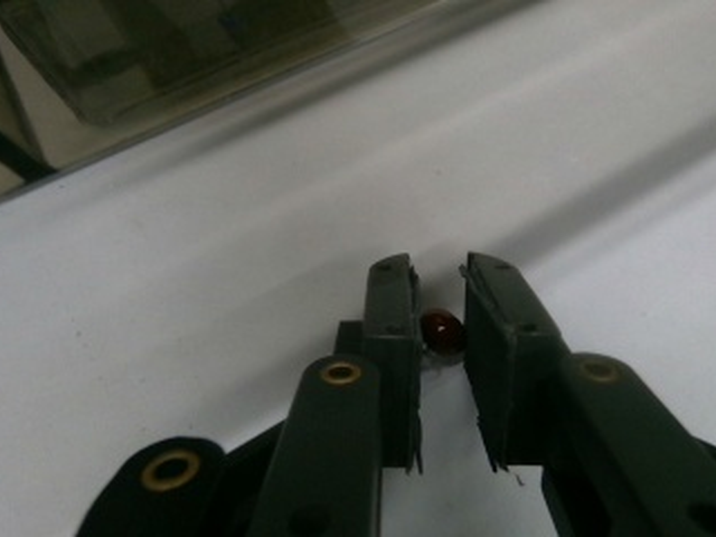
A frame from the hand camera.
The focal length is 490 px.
Query: Estimate depth: the small dark red bead at [441, 330].
Result: ~92 millimeters
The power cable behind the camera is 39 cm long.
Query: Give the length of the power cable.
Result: 39 cm
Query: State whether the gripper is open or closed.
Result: The gripper is slightly open, with a narrow gap between its jaws.
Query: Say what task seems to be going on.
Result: picking up a small round object
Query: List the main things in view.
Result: black gripper, small dark red round object, white surface
Query: What distance separates point [596, 173] from the camera?
Result: ~127 millimeters
